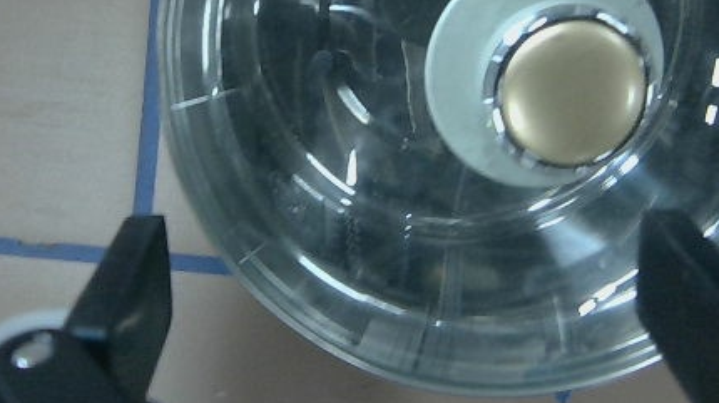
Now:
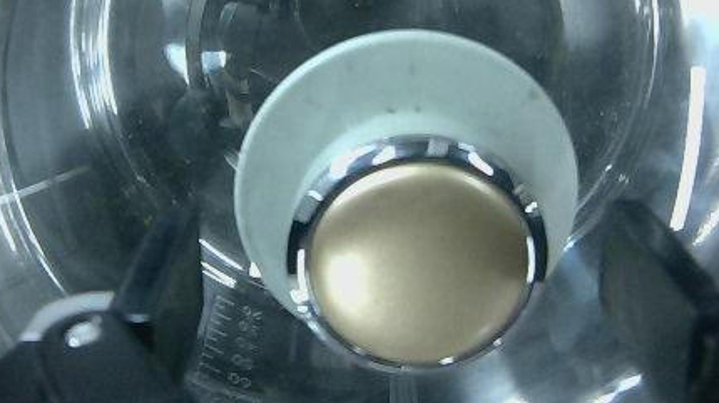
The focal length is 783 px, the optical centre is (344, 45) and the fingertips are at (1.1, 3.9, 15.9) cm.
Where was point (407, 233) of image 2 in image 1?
[567, 67]
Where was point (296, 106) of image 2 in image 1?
out of view
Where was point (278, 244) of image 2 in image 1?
[461, 93]
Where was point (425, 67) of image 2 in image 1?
out of view
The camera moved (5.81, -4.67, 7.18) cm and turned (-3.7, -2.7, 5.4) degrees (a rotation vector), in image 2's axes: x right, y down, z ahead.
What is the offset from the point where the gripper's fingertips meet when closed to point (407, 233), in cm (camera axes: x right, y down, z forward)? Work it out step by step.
In image 1: (567, 67)
Lens distortion: small
Without the rotation = (567, 67) rotated by (3.7, 2.7, -5.4) degrees = (606, -7)
Shift in y = -7 - 233 = -240 px
Pixels from centre = -7 - 45 = -52 px
Depth = (focal length · move down - pixels from centre · move ahead) / shift = (783 · (-4.67) - (-52) · 7.18) / (-240) = (-3656.61 - (-373.36)) / (-240) = -3283.25 / (-240) = 13.7 cm
Right of the camera = (x - centre x) · depth / focal length = (407 - 344) · 13.7 / 783 = 1.1 cm
Down from the camera = (y - centre y) · depth / focal length = (233 - 45) · 13.7 / 783 = 3.3 cm
Offset = (right, down, depth) - fingertips = (1.1, 3.3, 13.7) - (1.1, 3.9, 15.9) = (0.0, -0.6, -2.2) cm
Between the fingers? maybe
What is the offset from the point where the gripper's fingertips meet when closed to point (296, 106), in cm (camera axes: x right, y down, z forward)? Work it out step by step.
In image 1: out of view, so can't triangulate
Estimated depth ≈ 15.6 cm
Right of the camera = (x - centre x) · depth / focal length = (296 - 344) · 15.6 / 783 = -1.0 cm
Down from the camera = (y - centre y) · depth / focal length = (106 - 45) · 15.6 / 783 = 1.2 cm
Offset = (right, down, depth) - fingertips = (-1.0, 1.2, 15.6) - (1.1, 3.9, 15.9) = (-2.1, -2.7, -0.3) cm
Between the fingers? no
